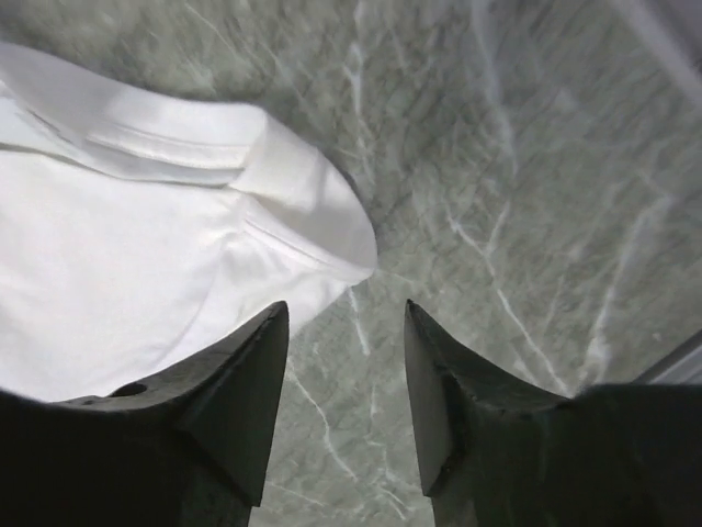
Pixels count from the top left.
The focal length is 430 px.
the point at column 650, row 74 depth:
18.1 cm
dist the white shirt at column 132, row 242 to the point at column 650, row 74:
24.3 cm
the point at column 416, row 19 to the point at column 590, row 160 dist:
10.1 cm
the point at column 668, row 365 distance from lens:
25.0 cm
